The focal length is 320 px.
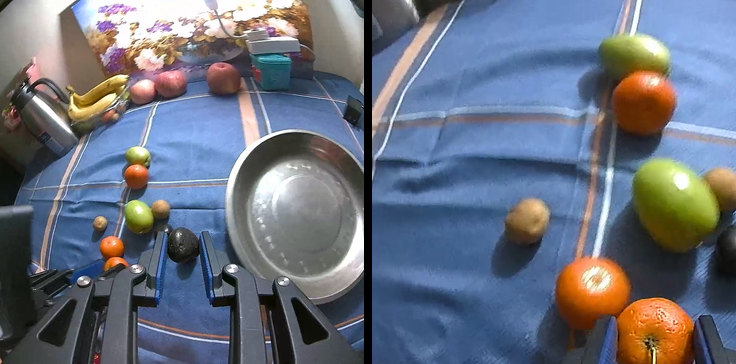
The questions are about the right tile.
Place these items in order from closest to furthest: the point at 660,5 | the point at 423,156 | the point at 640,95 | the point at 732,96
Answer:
the point at 640,95, the point at 732,96, the point at 423,156, the point at 660,5

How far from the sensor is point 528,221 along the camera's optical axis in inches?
6.79

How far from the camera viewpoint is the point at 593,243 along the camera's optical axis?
0.581 feet

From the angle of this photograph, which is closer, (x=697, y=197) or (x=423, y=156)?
(x=697, y=197)

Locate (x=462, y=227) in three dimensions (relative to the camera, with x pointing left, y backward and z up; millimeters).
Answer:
(60, -201, -27)

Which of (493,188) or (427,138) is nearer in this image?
(493,188)

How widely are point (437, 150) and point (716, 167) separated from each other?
0.194 meters

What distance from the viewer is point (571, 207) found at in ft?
0.620

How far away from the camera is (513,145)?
0.709 feet

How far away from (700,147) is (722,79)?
0.218ft

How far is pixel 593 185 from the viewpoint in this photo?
191 mm

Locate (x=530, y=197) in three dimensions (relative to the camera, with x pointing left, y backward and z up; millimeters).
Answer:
(14, -197, -9)

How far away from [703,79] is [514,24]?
0.598 ft

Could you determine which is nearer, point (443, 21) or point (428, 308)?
point (428, 308)

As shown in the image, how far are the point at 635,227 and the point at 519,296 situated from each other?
77mm

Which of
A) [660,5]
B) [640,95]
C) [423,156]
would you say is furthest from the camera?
[660,5]

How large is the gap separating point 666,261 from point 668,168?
5.2cm

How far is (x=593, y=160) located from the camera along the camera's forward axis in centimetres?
19.7

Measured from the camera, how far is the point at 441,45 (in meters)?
0.298

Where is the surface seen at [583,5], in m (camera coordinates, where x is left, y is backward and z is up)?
(-0.016, -0.278, 0.172)

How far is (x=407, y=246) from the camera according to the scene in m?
0.206

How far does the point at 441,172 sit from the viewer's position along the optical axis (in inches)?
8.75

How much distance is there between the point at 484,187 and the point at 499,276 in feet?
0.193
